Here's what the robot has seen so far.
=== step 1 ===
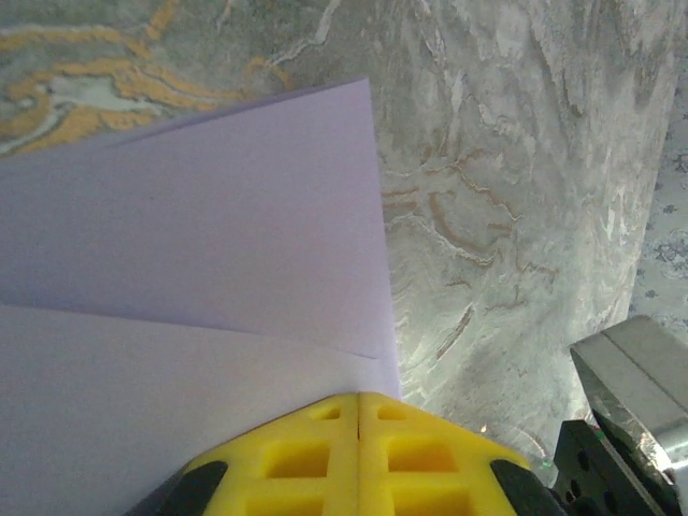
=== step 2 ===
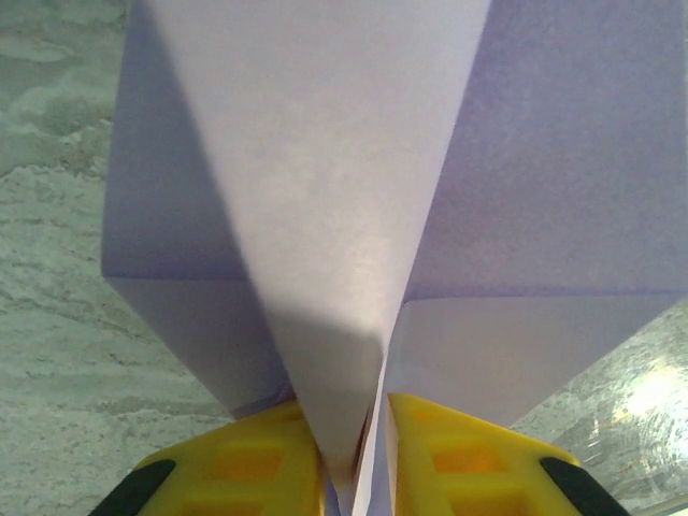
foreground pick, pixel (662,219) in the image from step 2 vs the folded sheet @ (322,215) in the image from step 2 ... The folded sheet @ (322,215) in the image from step 2
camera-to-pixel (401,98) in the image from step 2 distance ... 85mm
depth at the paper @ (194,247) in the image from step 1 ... 60mm
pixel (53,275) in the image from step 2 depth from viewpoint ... 90mm
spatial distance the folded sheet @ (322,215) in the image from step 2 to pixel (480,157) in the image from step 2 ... 40mm
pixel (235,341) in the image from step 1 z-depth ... 68mm
